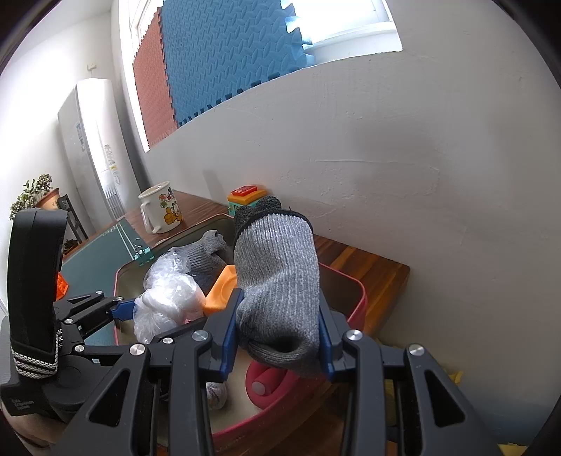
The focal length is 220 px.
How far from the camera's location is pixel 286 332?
3.16 inches

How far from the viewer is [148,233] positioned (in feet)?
1.56

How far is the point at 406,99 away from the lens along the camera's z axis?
0.13m

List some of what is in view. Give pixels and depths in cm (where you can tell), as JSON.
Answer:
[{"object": "bag", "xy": [165, 302], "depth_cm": 13.7}, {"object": "pink-rimmed tin container", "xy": [358, 298]}, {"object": "cartoon mug", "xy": [161, 207], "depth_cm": 42.9}]

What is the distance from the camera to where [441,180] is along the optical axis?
0.14 meters

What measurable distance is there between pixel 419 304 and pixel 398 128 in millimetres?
202

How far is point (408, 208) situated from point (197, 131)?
46.2 centimetres

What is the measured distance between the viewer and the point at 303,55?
0.20 metres

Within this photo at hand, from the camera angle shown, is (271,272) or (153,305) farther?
(153,305)

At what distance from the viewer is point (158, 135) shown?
2.574 feet

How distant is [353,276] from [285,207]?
0.534 ft

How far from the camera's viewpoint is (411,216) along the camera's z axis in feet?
0.60

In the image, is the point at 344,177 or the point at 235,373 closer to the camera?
the point at 235,373

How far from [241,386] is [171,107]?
30.35 inches

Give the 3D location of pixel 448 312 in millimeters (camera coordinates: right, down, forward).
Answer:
(203, 86, 182)

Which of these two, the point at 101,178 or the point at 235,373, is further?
the point at 101,178

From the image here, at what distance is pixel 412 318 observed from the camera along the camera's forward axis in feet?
0.76

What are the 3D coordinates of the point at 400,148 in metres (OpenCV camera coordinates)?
(0.113, -0.082, 0.159)
